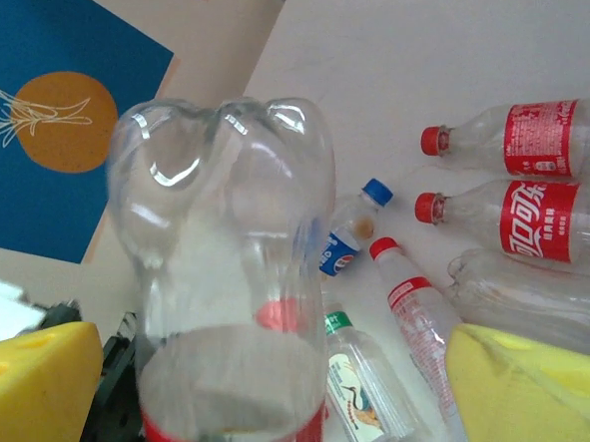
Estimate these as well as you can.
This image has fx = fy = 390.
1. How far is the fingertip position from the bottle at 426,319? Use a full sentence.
The bottle at 426,319 is located 281 millimeters from the end effector's fingertips.
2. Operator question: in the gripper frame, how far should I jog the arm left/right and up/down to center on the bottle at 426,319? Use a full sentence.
Aligning the claw with the bottle at 426,319 in the gripper's own frame takes 131 millimeters right and 166 millimeters down.
